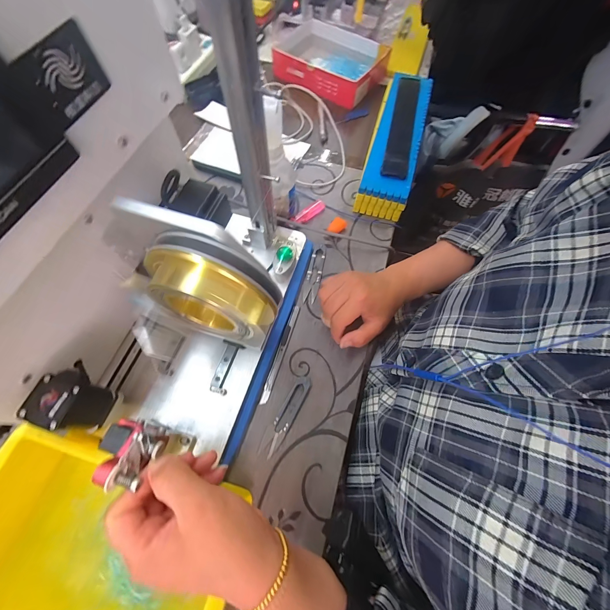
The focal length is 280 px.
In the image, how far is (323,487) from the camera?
323 millimetres

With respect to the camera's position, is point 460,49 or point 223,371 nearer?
point 223,371

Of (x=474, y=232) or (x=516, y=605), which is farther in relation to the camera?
(x=474, y=232)

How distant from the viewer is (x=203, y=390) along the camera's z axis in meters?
0.343

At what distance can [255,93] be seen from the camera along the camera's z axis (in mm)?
254

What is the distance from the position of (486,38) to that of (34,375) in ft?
3.281

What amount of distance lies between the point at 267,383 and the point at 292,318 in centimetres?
9.7

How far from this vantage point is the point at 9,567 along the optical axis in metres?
0.271

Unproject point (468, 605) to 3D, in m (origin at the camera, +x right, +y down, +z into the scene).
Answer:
(0.084, 0.155, 0.143)

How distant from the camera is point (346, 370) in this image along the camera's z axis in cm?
37.7

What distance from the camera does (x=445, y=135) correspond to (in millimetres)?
669

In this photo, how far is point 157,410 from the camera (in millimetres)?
331

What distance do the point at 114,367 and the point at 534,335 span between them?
0.417m

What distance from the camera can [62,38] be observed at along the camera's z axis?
180mm

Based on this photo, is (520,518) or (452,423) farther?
(452,423)

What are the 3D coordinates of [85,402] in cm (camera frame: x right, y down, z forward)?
(-21.2, 9.4, 26.8)

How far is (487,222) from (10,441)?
1.926ft

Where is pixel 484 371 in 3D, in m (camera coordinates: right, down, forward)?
(0.135, 0.050, 0.209)

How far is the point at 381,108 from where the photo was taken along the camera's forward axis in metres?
0.540

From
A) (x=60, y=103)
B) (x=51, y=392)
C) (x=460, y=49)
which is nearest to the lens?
(x=60, y=103)

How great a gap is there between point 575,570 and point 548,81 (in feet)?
3.620

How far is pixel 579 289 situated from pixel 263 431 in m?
0.329

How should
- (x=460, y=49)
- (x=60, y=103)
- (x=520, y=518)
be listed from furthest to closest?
(x=460, y=49), (x=60, y=103), (x=520, y=518)
